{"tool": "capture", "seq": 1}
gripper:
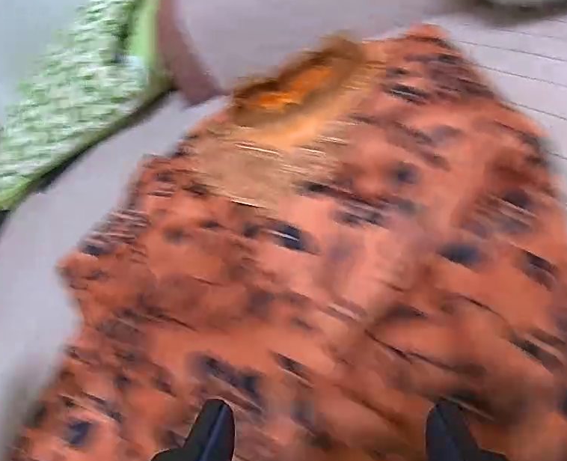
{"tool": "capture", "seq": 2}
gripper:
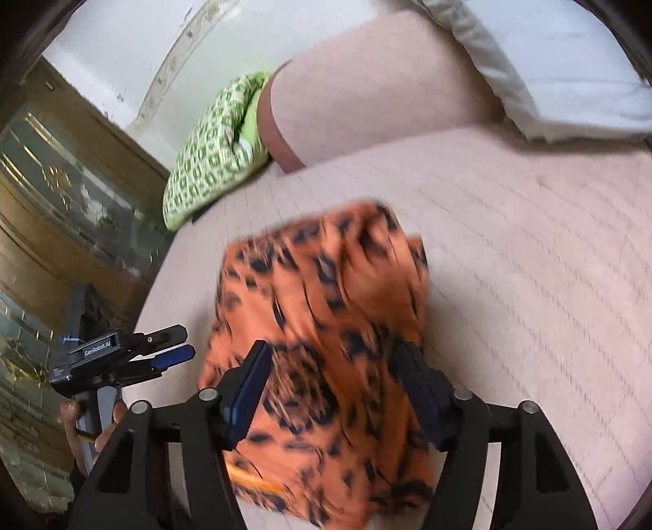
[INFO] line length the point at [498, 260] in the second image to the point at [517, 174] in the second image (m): 0.129
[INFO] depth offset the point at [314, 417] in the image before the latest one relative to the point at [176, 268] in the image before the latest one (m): -0.125
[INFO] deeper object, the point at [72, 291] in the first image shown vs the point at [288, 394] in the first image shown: point at [72, 291] in the first image shown
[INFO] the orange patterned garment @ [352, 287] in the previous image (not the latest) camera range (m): 0.263
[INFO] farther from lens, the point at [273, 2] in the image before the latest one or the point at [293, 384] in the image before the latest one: point at [273, 2] in the image before the latest one
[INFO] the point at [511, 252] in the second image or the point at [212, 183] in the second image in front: point at [511, 252] in the second image
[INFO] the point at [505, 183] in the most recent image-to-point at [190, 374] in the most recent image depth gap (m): 0.123
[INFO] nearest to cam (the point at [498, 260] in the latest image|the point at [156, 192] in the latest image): point at [498, 260] in the latest image
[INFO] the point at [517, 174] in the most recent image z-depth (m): 0.214
